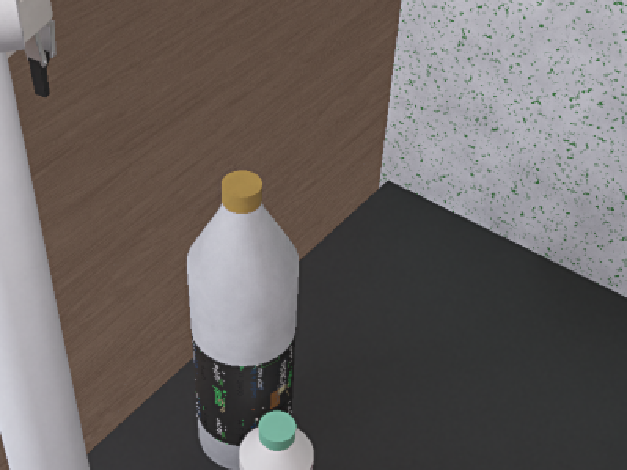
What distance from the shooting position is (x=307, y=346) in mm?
1011

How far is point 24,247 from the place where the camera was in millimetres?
489

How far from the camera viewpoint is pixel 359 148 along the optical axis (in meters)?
2.59

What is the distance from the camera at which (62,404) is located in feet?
1.77

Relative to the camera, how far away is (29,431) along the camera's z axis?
53.5 centimetres

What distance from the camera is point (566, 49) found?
37.81 inches
